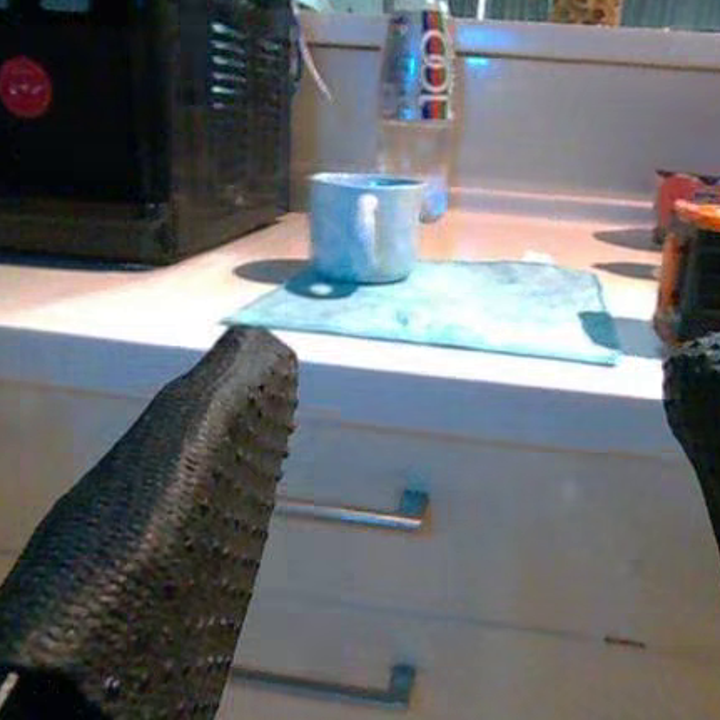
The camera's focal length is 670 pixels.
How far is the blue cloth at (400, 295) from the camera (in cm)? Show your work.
Real size ≈ 21.8 cm
Endpoints: (287, 283), (609, 318)
Apparent size = sqrt((609 - 287)^2 + (318 - 283)^2) = 324 px
Distance from the camera = focal length * real size / apparent size = 670 * 21.8 / 324 = 45.1 cm
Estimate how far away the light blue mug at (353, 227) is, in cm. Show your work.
Real size ≈ 7.6 cm
Endpoints: (311, 226), (417, 231)
Apparent size = sqrt((417 - 311)^2 + (231 - 226)^2) = 106 px
Distance from the camera = focal length * real size / apparent size = 670 * 7.6 / 106 = 48.0 cm
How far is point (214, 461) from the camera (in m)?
0.07
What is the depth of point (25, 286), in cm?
42.9
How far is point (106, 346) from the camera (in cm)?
34.4
